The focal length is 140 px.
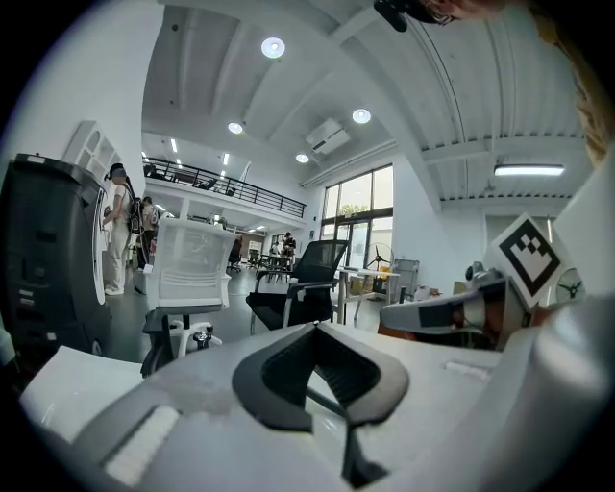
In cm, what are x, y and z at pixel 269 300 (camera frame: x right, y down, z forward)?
(-29.0, 37.1, 98.1)

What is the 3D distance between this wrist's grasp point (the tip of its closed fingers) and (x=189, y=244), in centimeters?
84.9

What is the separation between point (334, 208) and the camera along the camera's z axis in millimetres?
5464

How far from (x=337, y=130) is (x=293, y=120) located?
1.482 metres

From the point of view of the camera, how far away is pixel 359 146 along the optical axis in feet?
13.290

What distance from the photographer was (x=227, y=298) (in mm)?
841

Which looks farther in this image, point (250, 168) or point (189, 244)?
point (250, 168)

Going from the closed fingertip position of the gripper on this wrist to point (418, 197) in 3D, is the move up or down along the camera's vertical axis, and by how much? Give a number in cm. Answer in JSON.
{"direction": "up", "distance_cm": 133.0}

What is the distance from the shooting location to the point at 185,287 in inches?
26.21

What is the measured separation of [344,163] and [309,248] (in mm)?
4272

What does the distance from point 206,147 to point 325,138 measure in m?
4.304

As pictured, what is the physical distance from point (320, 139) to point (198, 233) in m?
4.768

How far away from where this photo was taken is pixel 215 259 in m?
0.799

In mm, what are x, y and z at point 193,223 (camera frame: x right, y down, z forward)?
(-585, -126, 607)

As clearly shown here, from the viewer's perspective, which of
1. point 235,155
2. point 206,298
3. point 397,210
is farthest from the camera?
point 235,155

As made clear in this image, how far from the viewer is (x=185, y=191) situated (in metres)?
3.835

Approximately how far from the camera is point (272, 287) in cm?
302.2

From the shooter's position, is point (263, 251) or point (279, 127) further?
point (263, 251)

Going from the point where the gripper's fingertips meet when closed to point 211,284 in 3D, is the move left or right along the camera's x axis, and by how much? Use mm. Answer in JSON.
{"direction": "left", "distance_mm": 627}

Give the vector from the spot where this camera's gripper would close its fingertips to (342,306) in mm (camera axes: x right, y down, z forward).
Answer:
(222, 357, 867)

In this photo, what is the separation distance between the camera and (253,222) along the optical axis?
5854 mm

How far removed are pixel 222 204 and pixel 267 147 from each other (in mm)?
2909

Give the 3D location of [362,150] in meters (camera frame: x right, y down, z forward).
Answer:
(1.672, -3.132, 3.951)

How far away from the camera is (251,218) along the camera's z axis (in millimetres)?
5515

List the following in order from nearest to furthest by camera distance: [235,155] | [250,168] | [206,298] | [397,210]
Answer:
[206,298] < [397,210] < [235,155] < [250,168]

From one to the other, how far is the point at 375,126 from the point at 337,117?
1141mm

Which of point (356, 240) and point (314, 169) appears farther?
point (314, 169)
